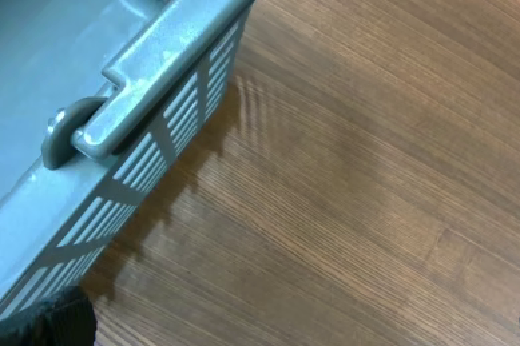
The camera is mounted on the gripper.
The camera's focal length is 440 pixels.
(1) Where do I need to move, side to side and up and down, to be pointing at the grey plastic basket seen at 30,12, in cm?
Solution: 23.5 cm to the left, 2.2 cm up
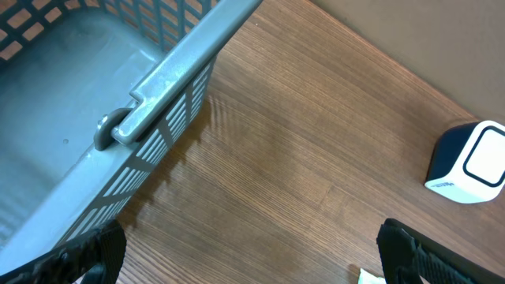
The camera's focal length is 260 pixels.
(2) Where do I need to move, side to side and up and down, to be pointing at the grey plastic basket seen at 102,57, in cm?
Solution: 21.5 cm to the left, 2.1 cm up
